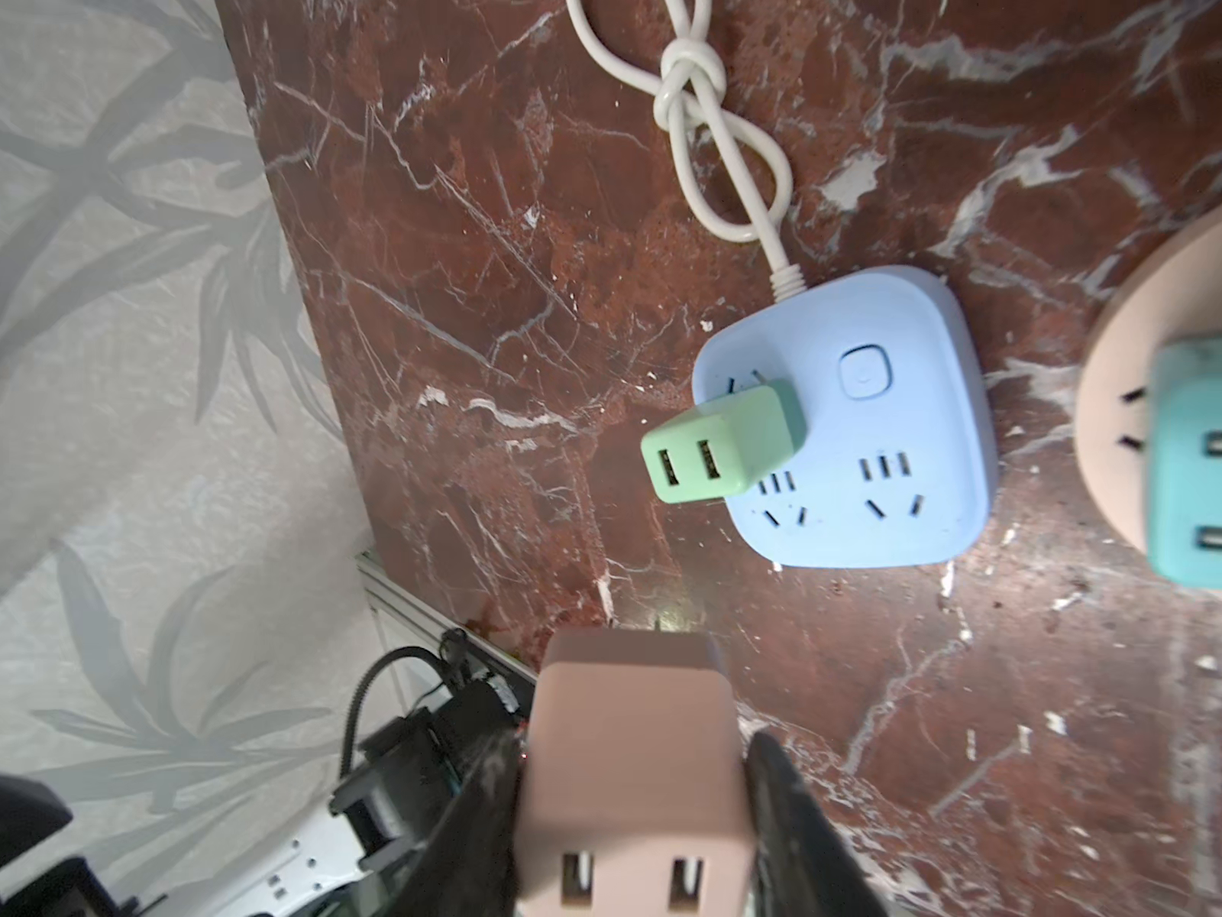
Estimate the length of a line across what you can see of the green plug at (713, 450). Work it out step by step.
True span ≈ 5.1 cm
Endpoints: (648, 472), (789, 425)
Span in pixels = √((789 − 648)² + (472 − 425)²) = 149 px
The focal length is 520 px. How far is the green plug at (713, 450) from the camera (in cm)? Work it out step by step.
Depth = focal length × true span / span in pixels = 520 × 5.1 / 149 = 17.8 cm
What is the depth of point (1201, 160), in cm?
13.3
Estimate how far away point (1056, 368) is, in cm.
16.4
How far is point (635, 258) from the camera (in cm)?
25.5
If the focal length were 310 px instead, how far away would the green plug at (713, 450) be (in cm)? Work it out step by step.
Depth = focal length × true span / span in pixels = 310 × 5.1 / 149 = 10.6 cm
